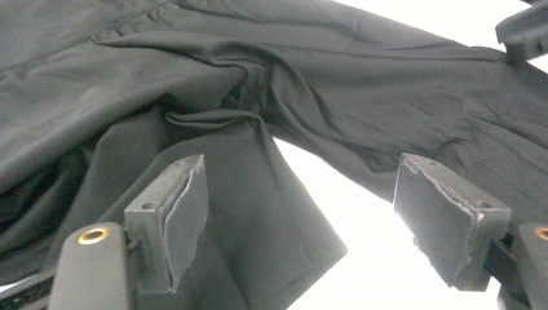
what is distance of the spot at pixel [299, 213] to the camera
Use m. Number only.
0.15
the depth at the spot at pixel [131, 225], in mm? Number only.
64
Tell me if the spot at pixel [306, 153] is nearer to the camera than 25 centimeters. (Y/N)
Y.
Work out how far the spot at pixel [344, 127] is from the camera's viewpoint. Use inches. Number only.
8
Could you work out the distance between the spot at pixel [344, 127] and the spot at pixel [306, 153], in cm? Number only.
4
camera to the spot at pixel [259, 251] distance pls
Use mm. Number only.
132
